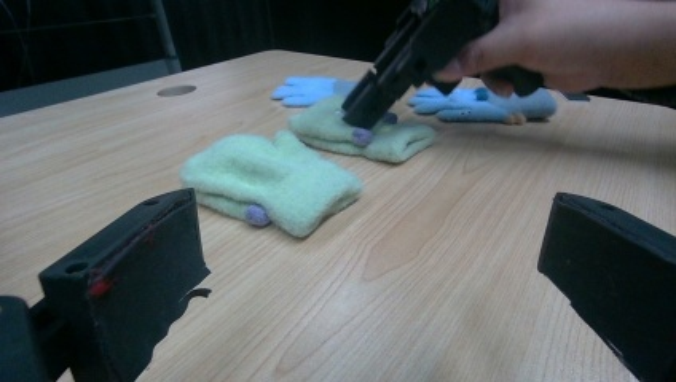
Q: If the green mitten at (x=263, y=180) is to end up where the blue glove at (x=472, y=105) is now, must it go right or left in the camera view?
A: Right
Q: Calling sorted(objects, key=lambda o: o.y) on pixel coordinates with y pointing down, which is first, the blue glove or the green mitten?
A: The blue glove
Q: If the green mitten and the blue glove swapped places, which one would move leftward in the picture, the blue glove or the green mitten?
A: The blue glove
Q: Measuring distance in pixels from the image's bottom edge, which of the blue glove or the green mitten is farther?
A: The blue glove
